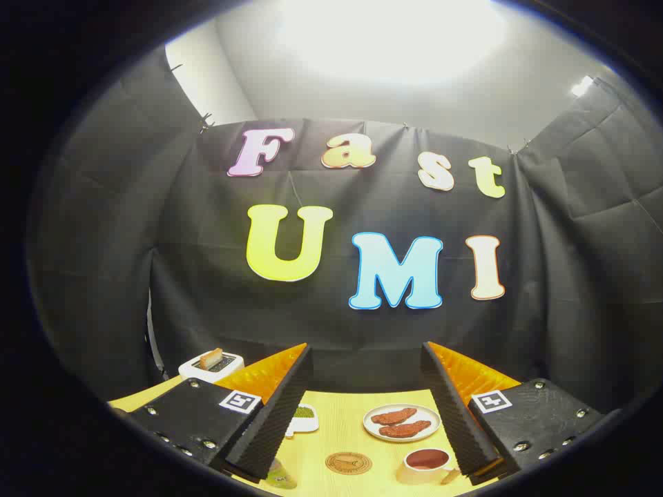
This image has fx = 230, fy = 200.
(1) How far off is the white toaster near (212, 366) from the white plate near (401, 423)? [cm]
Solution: Close to 51.2 centimeters.
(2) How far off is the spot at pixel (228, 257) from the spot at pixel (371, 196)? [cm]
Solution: Close to 58.2 centimeters.
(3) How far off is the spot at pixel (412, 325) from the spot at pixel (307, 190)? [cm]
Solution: Close to 66.7 centimeters.
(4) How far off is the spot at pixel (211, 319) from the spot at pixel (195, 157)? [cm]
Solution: Close to 84.8 centimeters.
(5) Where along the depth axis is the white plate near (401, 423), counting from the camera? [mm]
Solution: Looks like 383 millimeters.
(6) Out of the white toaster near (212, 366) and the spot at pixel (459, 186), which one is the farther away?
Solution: The spot at pixel (459, 186), by depth.
